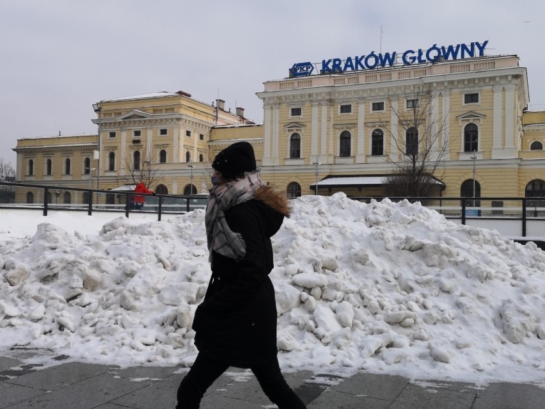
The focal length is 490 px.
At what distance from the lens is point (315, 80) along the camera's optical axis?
146ft

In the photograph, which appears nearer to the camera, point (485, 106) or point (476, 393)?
point (476, 393)

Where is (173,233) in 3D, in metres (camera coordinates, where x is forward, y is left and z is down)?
(8.28, 1.69, 0.49)

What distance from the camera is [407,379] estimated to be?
4438mm

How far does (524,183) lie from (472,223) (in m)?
27.1

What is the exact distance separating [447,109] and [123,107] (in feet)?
120

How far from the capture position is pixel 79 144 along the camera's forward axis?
199 ft

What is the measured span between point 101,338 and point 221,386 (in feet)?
6.26

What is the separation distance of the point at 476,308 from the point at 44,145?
217ft

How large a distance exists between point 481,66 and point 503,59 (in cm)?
160

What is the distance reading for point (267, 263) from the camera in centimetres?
294

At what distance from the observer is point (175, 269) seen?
679 cm

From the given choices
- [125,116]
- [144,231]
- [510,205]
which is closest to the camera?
[144,231]

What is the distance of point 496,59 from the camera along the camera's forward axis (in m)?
38.5

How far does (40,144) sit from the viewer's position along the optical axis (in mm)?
63875

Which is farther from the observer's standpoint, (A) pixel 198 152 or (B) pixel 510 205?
(A) pixel 198 152

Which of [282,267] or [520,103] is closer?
[282,267]

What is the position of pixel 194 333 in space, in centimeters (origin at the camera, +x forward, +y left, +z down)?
(526, 84, 139)

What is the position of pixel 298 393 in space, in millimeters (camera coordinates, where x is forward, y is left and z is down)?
(4094, -217, 1587)

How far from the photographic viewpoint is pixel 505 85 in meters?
38.3

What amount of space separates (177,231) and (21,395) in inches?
182

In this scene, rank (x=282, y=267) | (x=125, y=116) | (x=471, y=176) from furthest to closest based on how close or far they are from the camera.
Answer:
(x=125, y=116) → (x=471, y=176) → (x=282, y=267)

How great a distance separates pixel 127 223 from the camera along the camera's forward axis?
29.4ft
